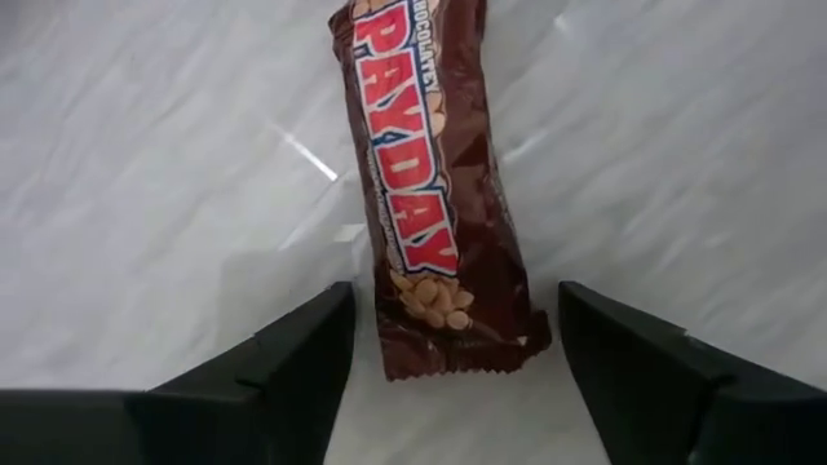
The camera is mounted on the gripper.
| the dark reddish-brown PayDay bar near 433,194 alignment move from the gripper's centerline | 0.3 inches left, 1.5 inches up. |
